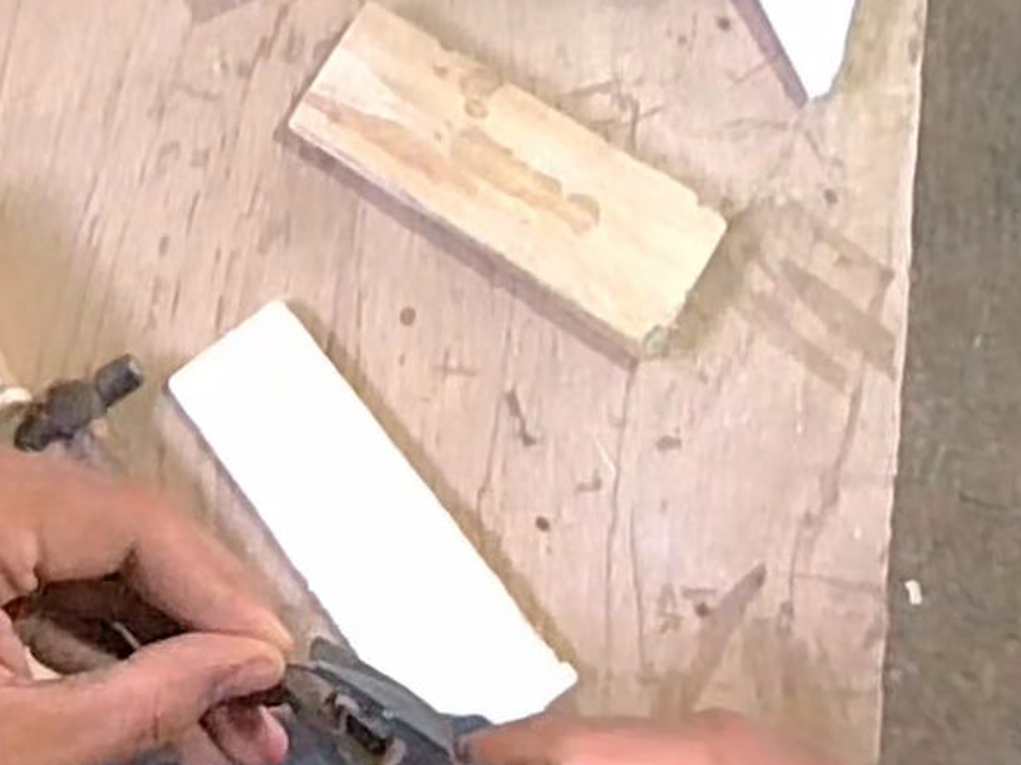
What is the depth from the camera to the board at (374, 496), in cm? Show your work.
Opposite edges: (215, 342), (510, 720)
Actual span across the view ~ 24.1 cm
Span in pixels = sqrt((510 - 215)**2 + (720 - 342)**2) = 479 px
Focal length ~ 1220 px
Depth = focal length * actual span / span in pixels = 1220 * 24.1 / 479 = 61.4 cm
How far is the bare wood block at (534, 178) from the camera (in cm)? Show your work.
Opposite edges: (327, 54), (694, 291)
Actual span across the view ~ 23.2 cm
Span in pixels = sqrt((694 - 327)**2 + (291 - 54)**2) = 437 px
Depth = focal length * actual span / span in pixels = 1220 * 23.2 / 437 = 64.8 cm
